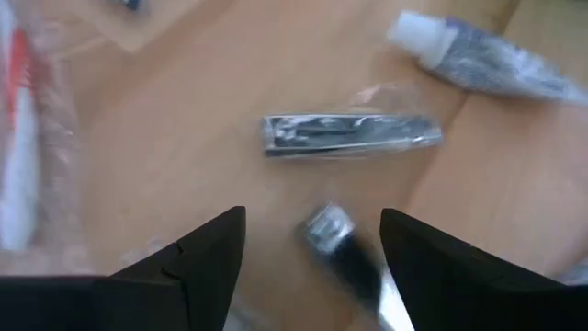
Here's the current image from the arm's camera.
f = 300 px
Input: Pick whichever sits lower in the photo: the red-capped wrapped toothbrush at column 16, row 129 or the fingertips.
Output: The fingertips are lower in the photo.
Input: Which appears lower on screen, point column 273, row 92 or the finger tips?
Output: The finger tips are lower in the image.
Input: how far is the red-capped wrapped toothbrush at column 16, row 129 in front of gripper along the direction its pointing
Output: About 0.7 centimeters.
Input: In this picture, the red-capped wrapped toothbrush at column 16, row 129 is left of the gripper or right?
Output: For the red-capped wrapped toothbrush at column 16, row 129, it's left.
